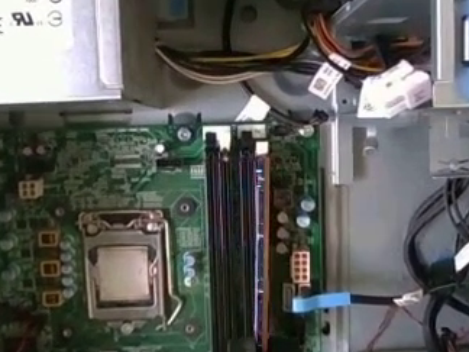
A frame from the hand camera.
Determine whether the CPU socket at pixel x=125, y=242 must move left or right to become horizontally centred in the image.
right
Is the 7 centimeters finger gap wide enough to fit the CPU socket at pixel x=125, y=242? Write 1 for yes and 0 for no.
1
